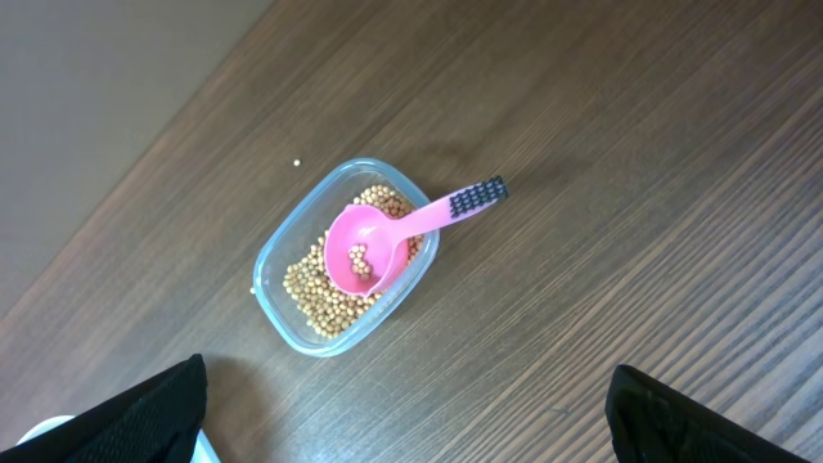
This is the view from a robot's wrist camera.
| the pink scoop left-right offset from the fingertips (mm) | left 39 |
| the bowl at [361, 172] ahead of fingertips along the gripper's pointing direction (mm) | 270 |
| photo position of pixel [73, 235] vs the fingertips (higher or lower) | higher |
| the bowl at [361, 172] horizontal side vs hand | left |
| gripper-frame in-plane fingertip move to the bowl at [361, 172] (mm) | left 40 / down 31 |
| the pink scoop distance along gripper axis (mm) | 262 |
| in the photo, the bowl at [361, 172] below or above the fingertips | above |
